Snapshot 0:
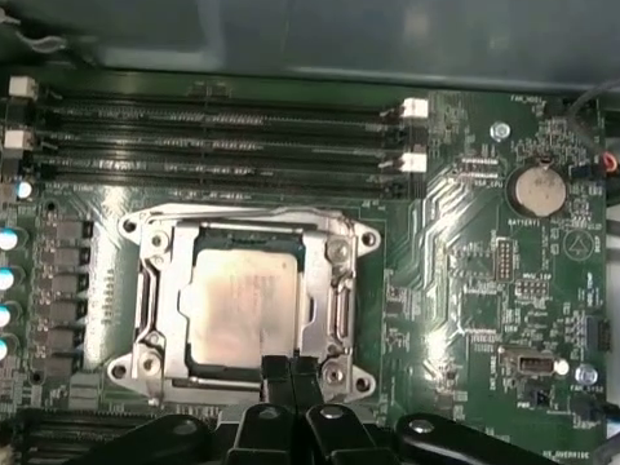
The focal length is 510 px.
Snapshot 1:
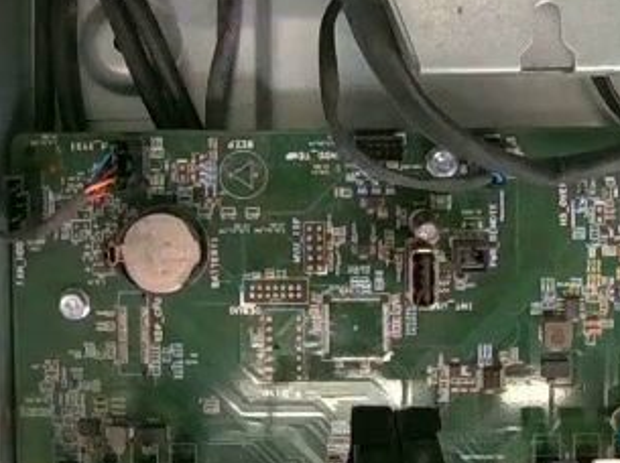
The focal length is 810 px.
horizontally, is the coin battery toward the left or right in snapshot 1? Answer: left
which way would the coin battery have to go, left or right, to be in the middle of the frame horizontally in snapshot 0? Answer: left
